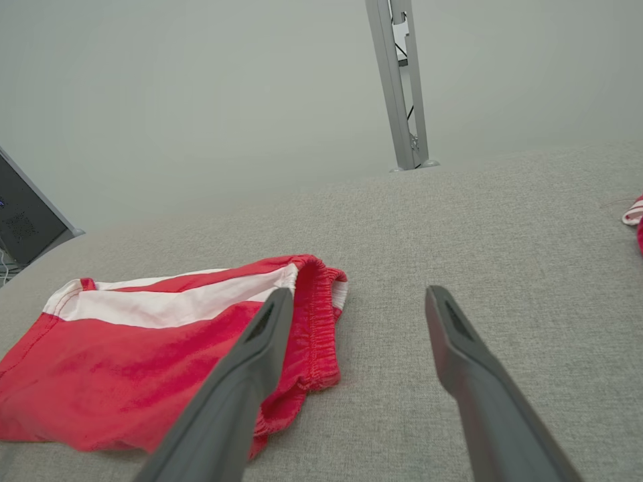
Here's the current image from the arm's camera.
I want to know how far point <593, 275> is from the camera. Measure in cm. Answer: Looks like 19.4 cm.
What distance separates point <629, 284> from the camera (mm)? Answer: Depth: 182 mm.
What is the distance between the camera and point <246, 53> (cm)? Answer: Approximately 59.8 cm.
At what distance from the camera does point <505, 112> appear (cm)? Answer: The camera is 55.9 cm from point <505, 112>.
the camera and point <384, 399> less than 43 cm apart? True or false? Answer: True.
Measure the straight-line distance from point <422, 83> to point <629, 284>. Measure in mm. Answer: It's about 498 mm.
